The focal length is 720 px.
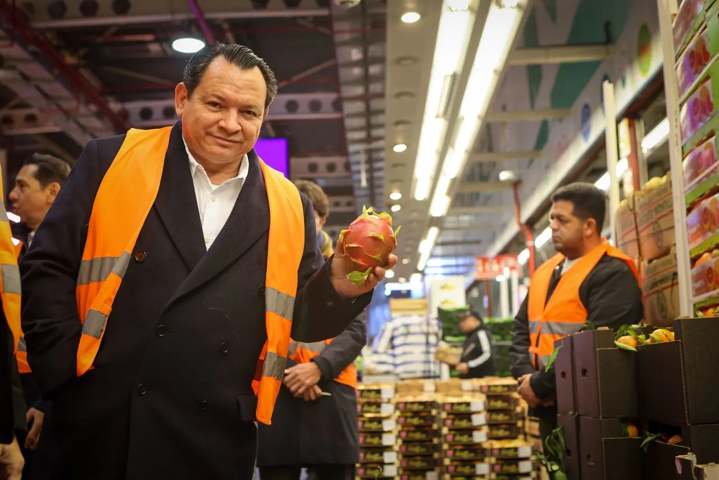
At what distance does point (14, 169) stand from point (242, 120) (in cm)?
1284

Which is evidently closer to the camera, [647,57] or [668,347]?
[668,347]

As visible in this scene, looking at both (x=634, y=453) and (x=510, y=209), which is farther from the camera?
(x=510, y=209)

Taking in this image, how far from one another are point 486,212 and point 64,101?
10986 mm

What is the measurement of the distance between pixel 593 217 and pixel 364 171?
894 cm

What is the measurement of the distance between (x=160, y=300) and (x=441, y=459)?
613 cm

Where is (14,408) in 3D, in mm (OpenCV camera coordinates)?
(-806, 394, 1684)

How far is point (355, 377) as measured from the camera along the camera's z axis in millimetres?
3777

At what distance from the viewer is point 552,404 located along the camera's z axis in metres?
4.14

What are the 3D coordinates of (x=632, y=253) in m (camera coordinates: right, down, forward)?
(1.77, 0.09, 4.66)

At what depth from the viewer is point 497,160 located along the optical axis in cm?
1302

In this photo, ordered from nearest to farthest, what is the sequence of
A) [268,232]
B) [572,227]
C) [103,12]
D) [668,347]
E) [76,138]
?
[268,232], [668,347], [572,227], [103,12], [76,138]

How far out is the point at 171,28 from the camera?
9.71 metres

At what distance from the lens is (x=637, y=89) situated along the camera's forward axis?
23.5ft

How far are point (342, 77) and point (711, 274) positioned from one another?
7.34m

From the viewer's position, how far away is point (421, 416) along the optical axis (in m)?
7.46

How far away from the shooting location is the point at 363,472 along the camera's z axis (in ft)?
23.9

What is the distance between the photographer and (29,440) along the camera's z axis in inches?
115

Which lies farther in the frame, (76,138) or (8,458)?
(76,138)

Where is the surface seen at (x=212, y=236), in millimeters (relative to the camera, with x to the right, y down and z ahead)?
(-415, -9, 2023)

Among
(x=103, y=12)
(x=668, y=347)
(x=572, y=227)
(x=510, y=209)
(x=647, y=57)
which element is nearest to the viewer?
(x=668, y=347)

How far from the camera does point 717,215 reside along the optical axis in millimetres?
2924

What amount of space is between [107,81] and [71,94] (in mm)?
1456
